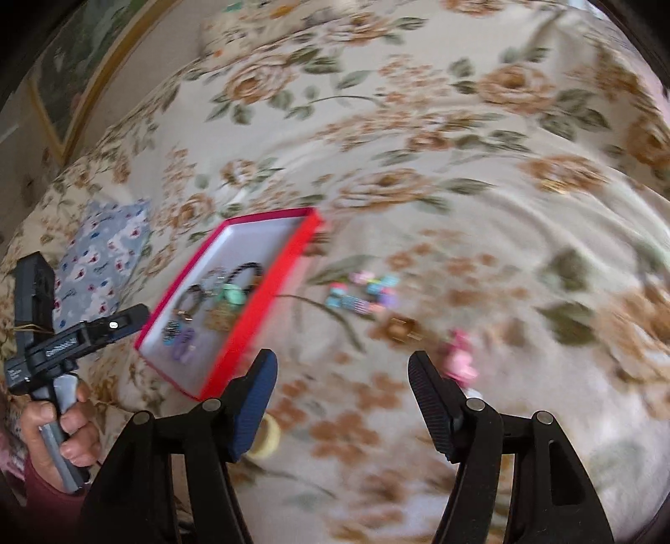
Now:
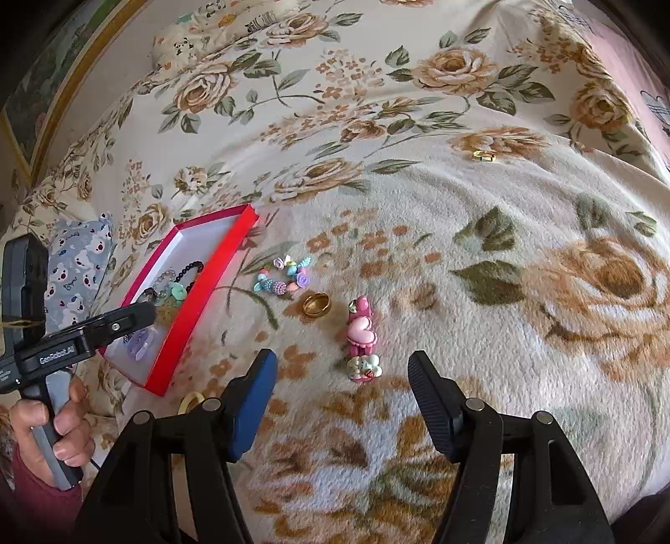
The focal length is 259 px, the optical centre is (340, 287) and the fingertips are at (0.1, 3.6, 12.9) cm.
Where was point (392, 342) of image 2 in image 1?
[487, 377]
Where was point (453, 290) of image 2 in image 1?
[538, 328]
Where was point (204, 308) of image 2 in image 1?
[266, 317]
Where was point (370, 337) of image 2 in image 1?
[469, 371]
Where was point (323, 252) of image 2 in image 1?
[407, 273]
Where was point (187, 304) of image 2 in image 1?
[246, 310]
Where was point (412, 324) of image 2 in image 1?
[504, 360]
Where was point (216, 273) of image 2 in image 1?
[279, 278]
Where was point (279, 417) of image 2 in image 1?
[369, 447]
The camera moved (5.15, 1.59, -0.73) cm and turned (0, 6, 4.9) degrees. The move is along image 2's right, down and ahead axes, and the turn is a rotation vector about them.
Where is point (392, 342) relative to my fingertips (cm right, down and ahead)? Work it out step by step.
In image 1: (487, 377)
Lens distortion: too large to triangulate
Estimated depth ≈ 15.9 cm
Right of the camera ≈ 3.3 cm
Down from the camera ≈ 3.5 cm
From the fingertips = (right, down, depth) - fingertips = (3.3, 3.5, 15.9) - (0.1, 3.6, 12.9) = (3.2, -0.1, 3.0) cm
Is that point where the fingertips would close? no
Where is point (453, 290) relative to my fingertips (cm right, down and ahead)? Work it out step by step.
In image 1: (538, 328)
Lens distortion: too large to triangulate
Estimated depth ≈ 16.5 cm
Right of the camera ≈ 7.8 cm
Down from the camera ≈ 0.2 cm
From the fingertips = (right, down, depth) - fingertips = (7.8, 0.2, 16.5) - (0.1, 3.6, 12.9) = (7.7, -3.4, 3.6) cm
Is that point where the fingertips would close? no
